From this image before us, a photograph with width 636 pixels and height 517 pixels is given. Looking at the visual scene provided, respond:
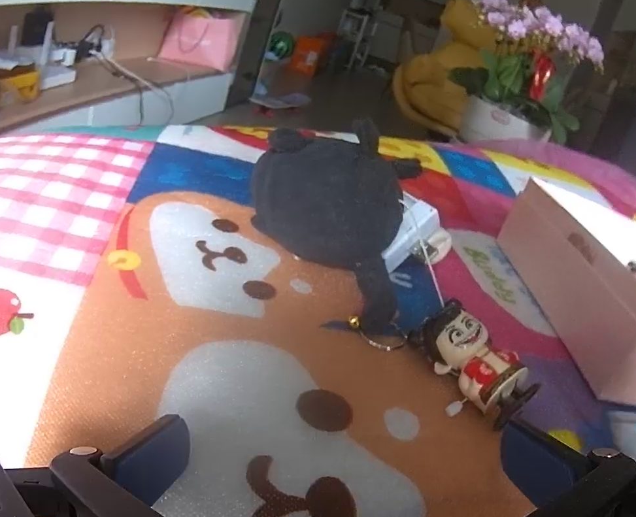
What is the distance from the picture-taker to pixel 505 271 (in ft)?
1.198

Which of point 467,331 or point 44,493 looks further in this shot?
point 467,331

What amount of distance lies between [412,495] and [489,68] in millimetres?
1306

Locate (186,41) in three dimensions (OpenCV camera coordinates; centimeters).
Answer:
(-60.6, -100.5, 204.3)

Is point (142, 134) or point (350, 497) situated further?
point (142, 134)

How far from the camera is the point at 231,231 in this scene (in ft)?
0.952

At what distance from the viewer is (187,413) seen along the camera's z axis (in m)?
0.166

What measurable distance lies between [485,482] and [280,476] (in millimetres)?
84

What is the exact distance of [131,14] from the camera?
1772 millimetres

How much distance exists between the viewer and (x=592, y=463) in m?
0.088

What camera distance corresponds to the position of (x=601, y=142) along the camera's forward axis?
2.282m

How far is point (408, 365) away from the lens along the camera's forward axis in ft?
0.745

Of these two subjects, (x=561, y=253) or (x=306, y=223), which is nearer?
(x=306, y=223)

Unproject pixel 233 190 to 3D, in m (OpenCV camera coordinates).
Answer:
(-0.059, -0.048, 0.338)

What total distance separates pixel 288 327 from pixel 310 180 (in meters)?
0.082

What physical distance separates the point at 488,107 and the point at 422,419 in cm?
123.3

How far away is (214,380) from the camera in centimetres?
18.3

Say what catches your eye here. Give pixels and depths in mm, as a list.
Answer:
- play mat (224, 344): 204 mm
- pink box (623, 298): 242 mm
